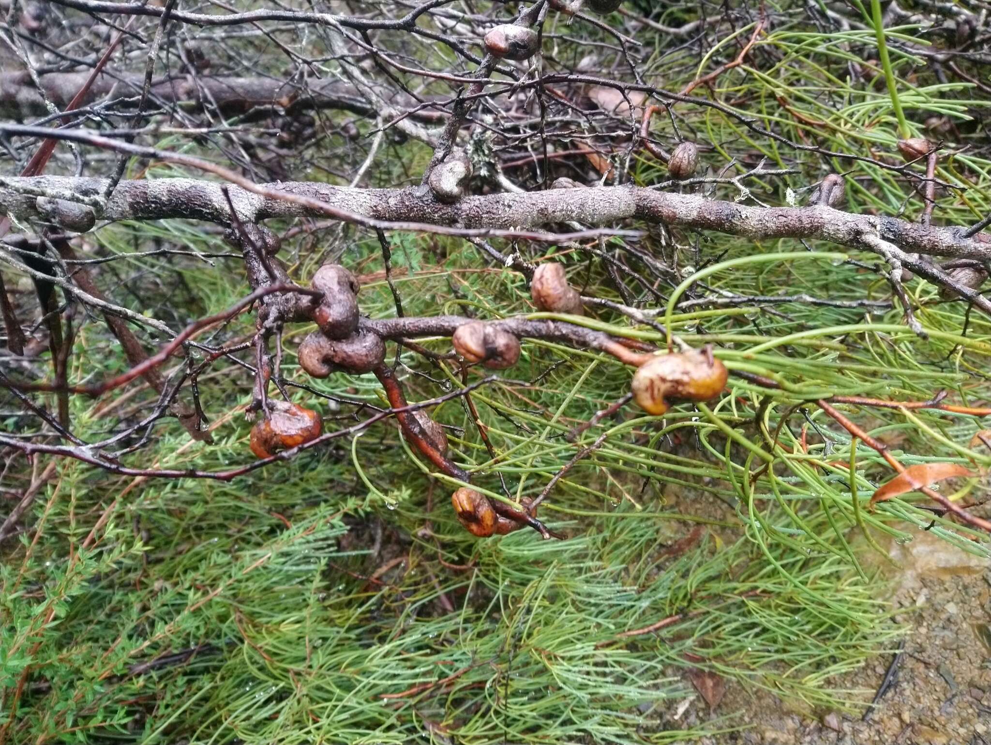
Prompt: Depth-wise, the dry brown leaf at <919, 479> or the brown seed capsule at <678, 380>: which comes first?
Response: the brown seed capsule

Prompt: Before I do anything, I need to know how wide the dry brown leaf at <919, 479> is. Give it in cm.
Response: 0.7 cm

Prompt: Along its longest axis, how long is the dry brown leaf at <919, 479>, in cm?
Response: 3.1 cm

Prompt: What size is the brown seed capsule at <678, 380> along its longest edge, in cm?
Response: 2.6 cm

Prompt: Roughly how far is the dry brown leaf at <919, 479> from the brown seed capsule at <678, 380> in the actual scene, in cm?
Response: 9.8 cm

